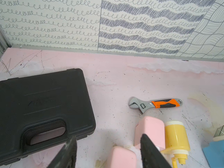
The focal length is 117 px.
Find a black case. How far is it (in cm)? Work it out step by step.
Position in the image: (36, 114)
Endpoints: (21, 77), (39, 151)
Apparent span = √((39 - 21)² + (151 - 77)²) = 76 px
Actual span ≈ 18.9 cm
Depth = focal length · actual span / apparent span = 117 · 18.9 / 76 = 29.1 cm
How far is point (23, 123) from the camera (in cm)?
26.3
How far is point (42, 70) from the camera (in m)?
0.433
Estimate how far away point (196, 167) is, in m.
0.317
